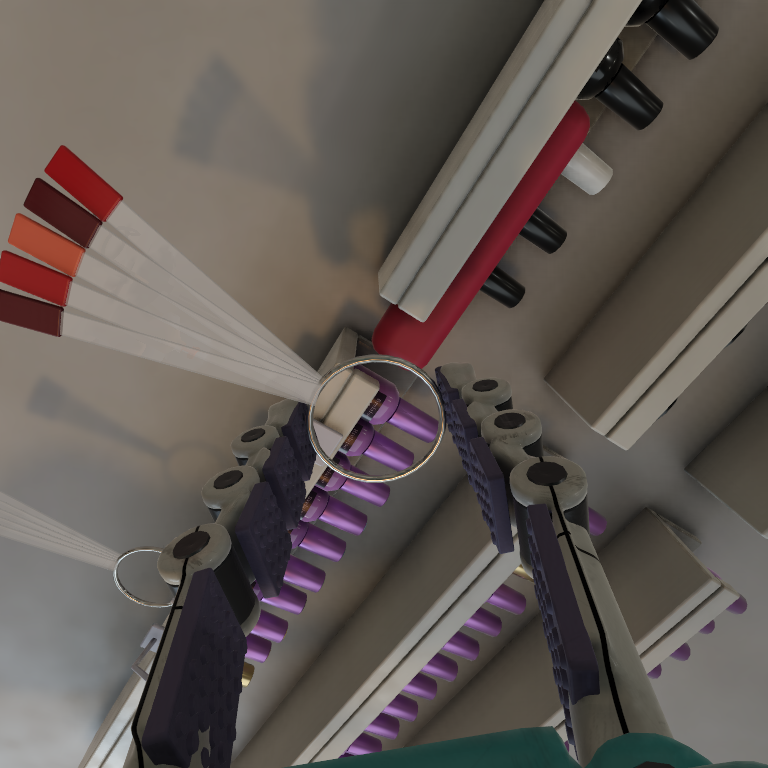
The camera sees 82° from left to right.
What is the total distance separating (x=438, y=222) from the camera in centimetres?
22.5

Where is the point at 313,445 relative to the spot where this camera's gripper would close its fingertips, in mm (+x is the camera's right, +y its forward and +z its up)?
(-23, 10, -6)

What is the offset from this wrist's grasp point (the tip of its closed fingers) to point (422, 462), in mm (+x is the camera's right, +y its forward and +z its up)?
(17, 14, -13)

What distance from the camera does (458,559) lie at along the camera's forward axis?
325mm

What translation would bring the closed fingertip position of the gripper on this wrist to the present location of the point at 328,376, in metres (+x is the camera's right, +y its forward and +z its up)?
(-0.016, 0.000, 0.019)

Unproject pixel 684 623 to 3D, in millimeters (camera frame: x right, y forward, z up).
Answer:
(228, 333, -182)

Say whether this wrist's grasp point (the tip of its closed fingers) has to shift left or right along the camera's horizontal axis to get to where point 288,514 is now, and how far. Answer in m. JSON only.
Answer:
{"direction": "left", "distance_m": 0.025}

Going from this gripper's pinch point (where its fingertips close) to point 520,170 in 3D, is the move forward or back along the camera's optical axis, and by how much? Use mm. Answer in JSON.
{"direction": "forward", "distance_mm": 66}

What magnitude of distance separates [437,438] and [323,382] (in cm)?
4.6

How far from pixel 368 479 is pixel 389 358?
0.158 feet

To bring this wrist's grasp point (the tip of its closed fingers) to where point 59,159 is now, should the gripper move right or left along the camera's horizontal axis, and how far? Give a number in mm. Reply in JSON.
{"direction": "left", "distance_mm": 90}

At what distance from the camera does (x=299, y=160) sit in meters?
0.289

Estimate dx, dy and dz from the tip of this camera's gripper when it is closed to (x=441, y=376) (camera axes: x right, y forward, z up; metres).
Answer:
(0.023, 0.002, 0.019)

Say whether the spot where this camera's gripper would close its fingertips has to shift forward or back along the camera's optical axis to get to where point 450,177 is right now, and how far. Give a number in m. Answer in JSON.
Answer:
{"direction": "forward", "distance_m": 0.072}

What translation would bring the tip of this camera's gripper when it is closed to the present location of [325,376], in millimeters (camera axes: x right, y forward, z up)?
(-17, 1, 19)

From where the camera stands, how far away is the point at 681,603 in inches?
12.97

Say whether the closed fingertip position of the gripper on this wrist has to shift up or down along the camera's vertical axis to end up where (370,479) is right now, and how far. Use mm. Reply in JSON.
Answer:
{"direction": "down", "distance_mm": 20}

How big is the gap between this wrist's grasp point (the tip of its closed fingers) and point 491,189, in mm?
144

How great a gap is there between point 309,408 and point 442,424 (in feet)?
0.156

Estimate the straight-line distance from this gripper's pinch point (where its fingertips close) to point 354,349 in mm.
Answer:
149
